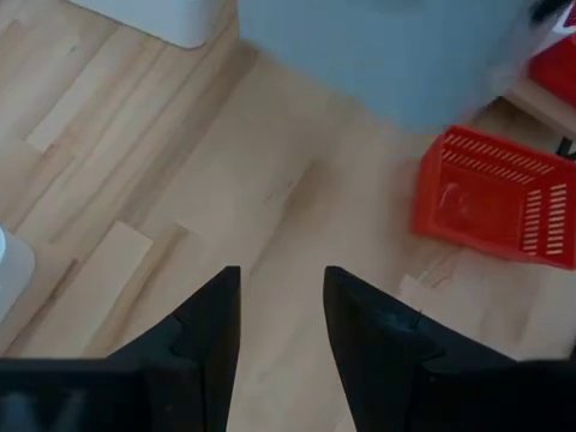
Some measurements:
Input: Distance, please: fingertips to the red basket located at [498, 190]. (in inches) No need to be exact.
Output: approximately 17 inches
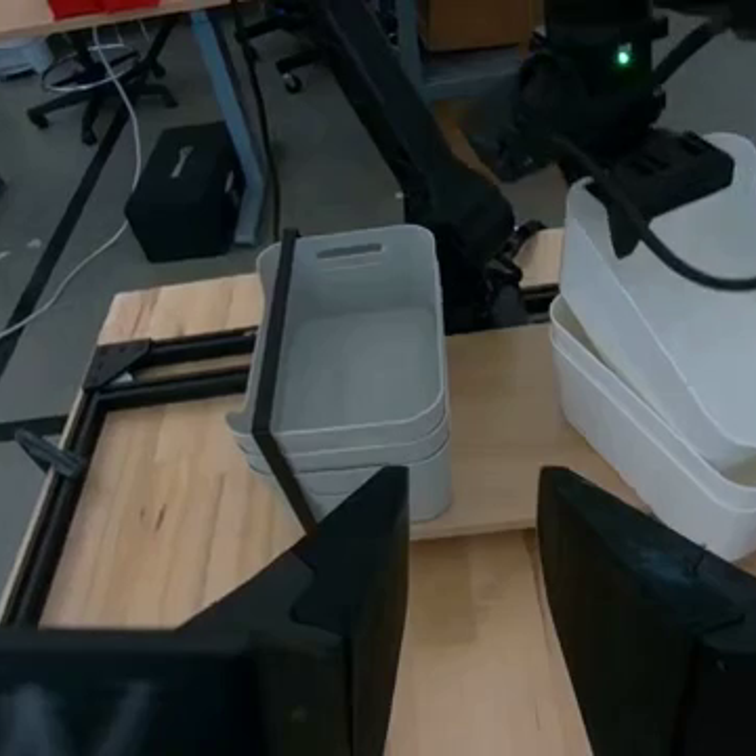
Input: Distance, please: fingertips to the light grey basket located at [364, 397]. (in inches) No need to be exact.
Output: approximately 16 inches
